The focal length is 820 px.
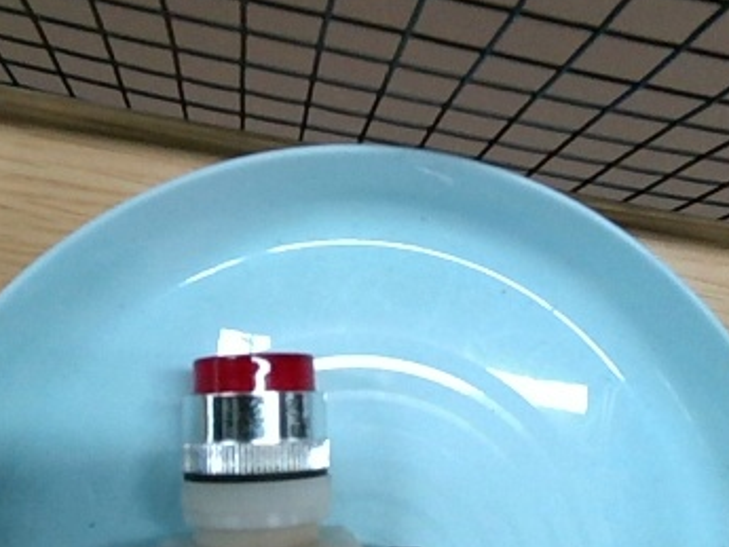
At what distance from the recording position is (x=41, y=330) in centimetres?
15.5

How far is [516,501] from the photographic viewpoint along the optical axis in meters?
0.174

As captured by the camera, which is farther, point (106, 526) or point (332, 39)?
point (332, 39)

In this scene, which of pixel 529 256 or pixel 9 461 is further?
pixel 529 256

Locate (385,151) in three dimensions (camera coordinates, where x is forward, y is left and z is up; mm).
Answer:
(164, -4, 24)

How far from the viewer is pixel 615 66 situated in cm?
37.7

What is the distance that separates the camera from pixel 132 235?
0.517 feet

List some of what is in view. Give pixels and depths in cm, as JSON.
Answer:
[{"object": "plate", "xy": [592, 467], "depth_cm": 17.8}, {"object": "red button", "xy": [260, 499], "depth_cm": 13.8}]

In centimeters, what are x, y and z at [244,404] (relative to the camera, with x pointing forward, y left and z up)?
(14.0, 2.1, -2.3)

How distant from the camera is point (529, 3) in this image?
373 mm

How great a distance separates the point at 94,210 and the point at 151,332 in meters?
0.030

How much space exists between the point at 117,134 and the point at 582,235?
10.2 cm

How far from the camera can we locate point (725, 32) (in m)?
0.389

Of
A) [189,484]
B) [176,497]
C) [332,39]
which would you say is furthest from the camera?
[332,39]

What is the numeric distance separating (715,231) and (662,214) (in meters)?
0.013

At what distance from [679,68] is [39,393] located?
1.076 ft

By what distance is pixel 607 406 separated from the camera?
18.0cm

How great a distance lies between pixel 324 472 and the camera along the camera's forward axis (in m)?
0.146
